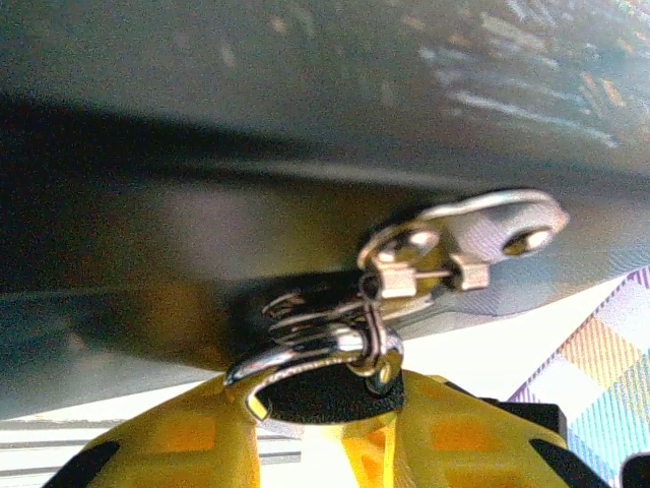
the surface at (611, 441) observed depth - 63.8 centimetres.
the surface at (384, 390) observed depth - 7.5 centimetres.
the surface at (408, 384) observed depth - 8.2 centimetres.
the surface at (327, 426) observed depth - 7.3 centimetres.
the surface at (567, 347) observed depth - 72.1 centimetres.
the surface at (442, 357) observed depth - 49.2 centimetres.
